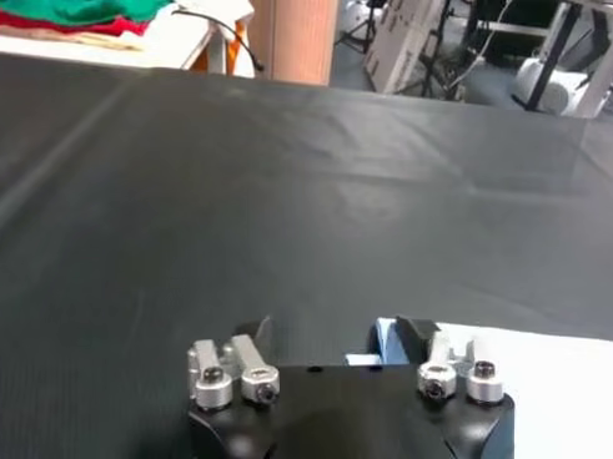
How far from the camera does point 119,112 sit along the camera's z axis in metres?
0.409

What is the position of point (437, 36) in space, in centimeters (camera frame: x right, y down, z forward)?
(64.5, -94.6, 198.7)

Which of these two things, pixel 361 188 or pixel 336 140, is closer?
pixel 361 188

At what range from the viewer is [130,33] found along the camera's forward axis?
541mm

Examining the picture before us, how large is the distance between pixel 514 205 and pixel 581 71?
2.866m

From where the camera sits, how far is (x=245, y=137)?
39.5 centimetres

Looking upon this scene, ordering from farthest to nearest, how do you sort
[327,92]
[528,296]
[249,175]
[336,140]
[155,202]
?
1. [327,92]
2. [336,140]
3. [249,175]
4. [155,202]
5. [528,296]

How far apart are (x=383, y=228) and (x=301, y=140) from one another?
0.459ft

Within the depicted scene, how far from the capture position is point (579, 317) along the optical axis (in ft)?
0.855

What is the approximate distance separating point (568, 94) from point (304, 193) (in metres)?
2.787

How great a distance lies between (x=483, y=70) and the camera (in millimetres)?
3260

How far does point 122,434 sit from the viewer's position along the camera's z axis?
185 millimetres

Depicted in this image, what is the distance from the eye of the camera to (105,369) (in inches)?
8.17

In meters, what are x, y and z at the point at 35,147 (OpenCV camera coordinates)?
(-0.228, -0.069, 0.350)

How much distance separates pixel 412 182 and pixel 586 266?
150mm

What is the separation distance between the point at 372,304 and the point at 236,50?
0.954 metres

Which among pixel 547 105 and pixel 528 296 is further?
pixel 547 105

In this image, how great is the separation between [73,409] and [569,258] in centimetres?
33.5

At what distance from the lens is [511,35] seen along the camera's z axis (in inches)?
131.80

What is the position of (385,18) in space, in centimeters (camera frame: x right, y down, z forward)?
(51.7, -138.4, 266.3)

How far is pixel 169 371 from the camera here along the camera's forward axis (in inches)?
8.26

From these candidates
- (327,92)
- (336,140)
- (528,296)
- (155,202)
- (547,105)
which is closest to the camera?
(528,296)

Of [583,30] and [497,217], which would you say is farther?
[583,30]
